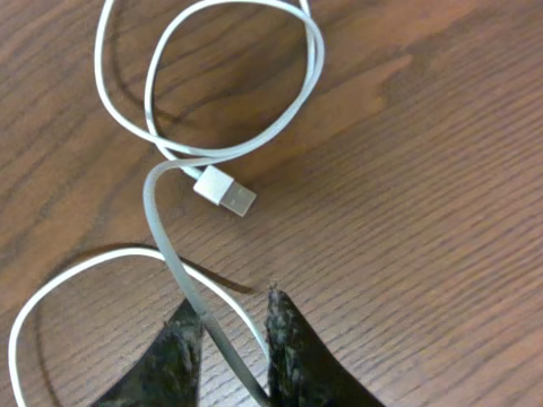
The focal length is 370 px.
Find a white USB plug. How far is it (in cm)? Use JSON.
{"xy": [216, 187], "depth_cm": 16.8}
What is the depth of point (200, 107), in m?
0.172
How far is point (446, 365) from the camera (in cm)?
15.6
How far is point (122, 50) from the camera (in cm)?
17.7
